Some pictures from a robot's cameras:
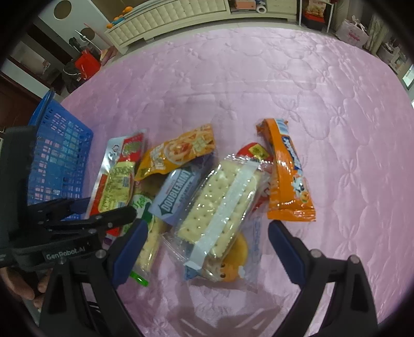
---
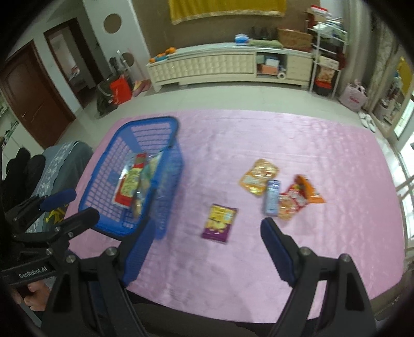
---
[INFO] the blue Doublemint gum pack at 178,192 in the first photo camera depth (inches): 5.4
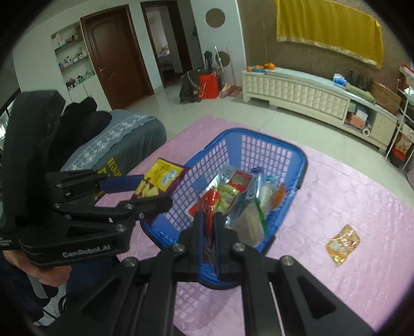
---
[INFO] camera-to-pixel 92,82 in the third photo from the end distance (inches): 11.8
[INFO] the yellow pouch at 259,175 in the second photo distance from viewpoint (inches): 13.5
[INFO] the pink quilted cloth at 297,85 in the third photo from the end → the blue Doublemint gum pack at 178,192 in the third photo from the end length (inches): 7.5
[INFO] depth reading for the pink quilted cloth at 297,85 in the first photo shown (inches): 6.0
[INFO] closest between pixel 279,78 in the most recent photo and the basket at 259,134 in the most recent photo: basket at 259,134 in the most recent photo
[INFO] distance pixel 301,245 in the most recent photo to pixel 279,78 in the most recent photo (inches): 56.9
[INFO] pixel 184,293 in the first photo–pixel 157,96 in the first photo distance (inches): 10.1
